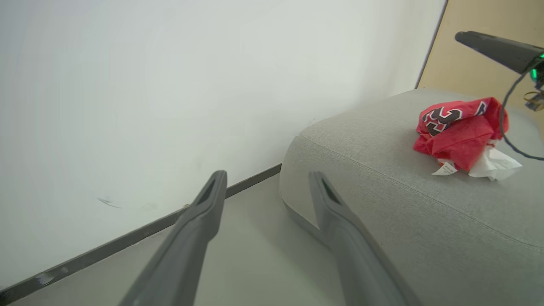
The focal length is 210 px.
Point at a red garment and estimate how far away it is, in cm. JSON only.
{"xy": [457, 126], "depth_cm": 35.8}
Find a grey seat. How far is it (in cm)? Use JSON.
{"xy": [454, 224], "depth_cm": 34.3}
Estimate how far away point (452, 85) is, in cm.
149.9
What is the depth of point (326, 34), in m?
0.813
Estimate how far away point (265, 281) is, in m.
0.573
